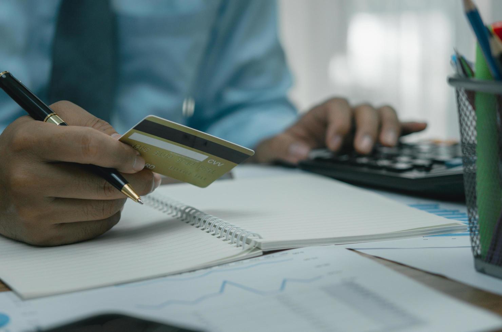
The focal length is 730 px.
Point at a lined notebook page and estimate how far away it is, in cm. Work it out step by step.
Pixel: (305, 208)
Opposite edges: (159, 191), (463, 226)
Apparent size = √((463 − 159)² + (226 − 191)²) = 306 px
Real size ≈ 20.5 cm
Depth = focal length × real size / apparent size = 730 × 20.5 / 306 = 48.9 cm
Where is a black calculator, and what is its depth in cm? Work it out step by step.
Pixel: (398, 168)
Opposite edges: (300, 162), (461, 172)
Apparent size = √((461 − 300)² + (172 − 162)²) = 161 px
Real size ≈ 13.0 cm
Depth = focal length × real size / apparent size = 730 × 13.0 / 161 = 58.9 cm
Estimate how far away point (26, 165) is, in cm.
42.3
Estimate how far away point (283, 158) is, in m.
0.739
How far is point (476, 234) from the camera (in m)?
0.378
